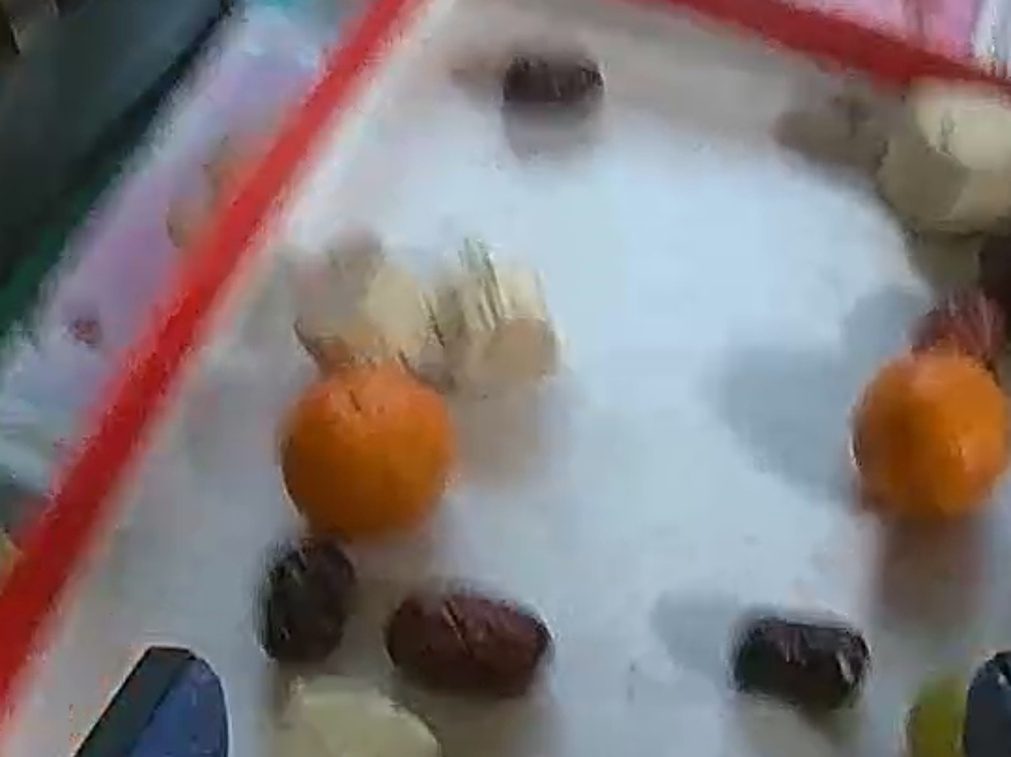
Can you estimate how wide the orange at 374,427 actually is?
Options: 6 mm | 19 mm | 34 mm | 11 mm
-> 34 mm
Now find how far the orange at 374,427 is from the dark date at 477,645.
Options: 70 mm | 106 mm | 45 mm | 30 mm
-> 45 mm
